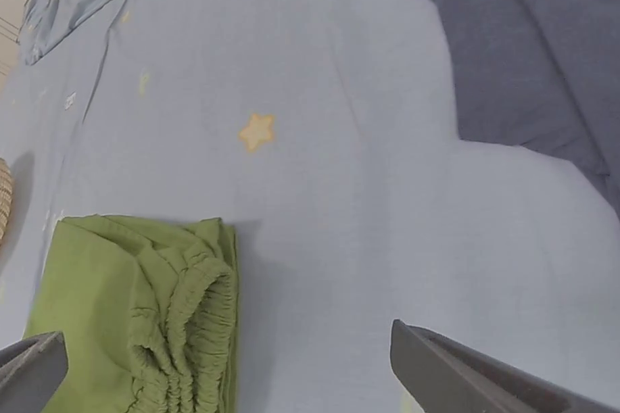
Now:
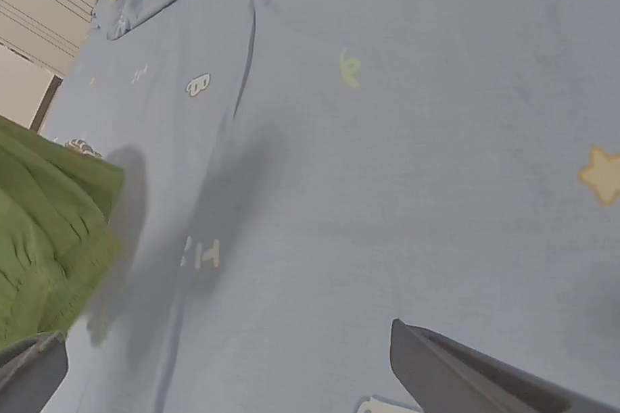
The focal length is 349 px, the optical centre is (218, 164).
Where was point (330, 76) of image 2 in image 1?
[132, 88]
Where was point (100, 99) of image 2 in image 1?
[16, 117]
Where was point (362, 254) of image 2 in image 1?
[123, 205]
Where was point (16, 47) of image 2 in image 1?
out of view
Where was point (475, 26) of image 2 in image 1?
[212, 41]
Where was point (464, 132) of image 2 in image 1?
[184, 117]
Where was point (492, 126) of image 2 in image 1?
[199, 111]
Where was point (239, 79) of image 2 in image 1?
[90, 95]
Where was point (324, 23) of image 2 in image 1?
[140, 48]
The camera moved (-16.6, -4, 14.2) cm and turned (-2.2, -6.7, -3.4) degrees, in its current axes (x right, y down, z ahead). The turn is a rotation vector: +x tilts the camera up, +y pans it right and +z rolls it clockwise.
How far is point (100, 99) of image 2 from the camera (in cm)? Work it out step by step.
Match in image 1: (16, 117)
Lens distortion: too large to triangulate
Depth ~ 78.6 cm
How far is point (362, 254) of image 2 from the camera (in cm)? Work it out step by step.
Match in image 1: (123, 205)
Lens distortion: too large to triangulate
Depth ~ 23.8 cm
